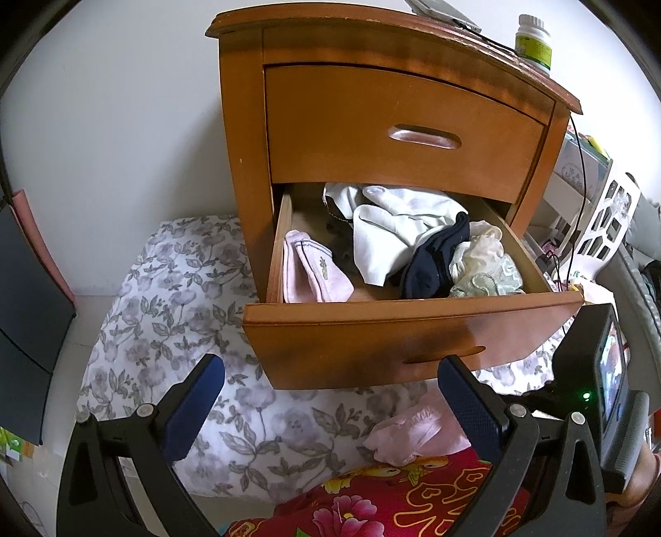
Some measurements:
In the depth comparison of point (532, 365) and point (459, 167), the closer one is point (459, 167).
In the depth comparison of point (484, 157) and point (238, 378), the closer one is point (484, 157).
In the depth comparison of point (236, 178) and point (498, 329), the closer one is point (498, 329).
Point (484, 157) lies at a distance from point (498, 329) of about 229 millimetres.
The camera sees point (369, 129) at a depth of 247 millimetres.
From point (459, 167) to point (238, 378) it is 473 millimetres.
